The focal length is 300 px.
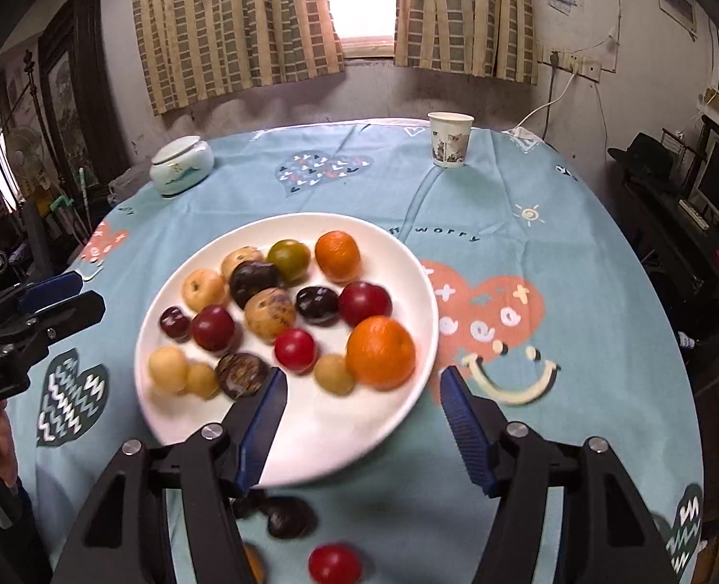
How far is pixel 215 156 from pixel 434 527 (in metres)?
0.718

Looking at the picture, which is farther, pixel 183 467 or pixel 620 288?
pixel 620 288

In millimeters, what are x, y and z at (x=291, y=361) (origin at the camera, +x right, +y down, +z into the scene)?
(-47, 48, 197)

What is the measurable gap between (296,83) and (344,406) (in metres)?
1.145

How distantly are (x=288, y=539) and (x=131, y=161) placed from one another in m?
1.885

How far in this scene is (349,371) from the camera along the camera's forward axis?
0.189 metres

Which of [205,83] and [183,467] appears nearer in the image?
[183,467]

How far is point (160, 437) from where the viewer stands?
0.494ft

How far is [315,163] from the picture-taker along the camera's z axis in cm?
46.8

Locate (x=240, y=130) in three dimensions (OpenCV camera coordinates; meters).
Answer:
(-0.514, -0.694, 1.065)

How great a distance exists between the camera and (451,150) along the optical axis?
401mm

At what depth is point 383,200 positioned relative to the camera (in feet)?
1.209

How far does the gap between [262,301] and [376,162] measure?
33.0cm

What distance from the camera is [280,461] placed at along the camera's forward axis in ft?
0.529

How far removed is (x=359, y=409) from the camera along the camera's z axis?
0.187m

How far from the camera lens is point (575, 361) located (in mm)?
188

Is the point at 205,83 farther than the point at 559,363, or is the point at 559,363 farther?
the point at 205,83
